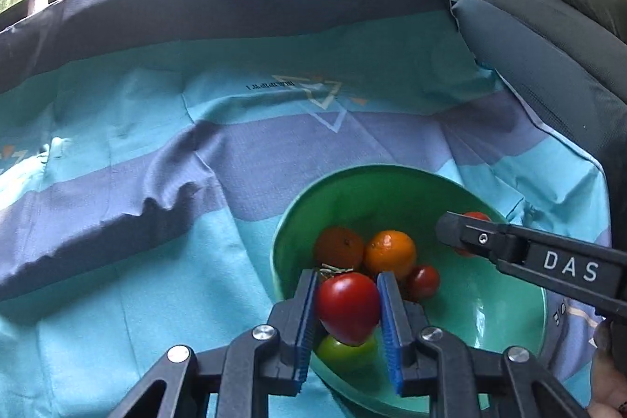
Question: How much is the width of the tiny red cherry tomato? Give it in cm. Digits only.
Answer: 3.0

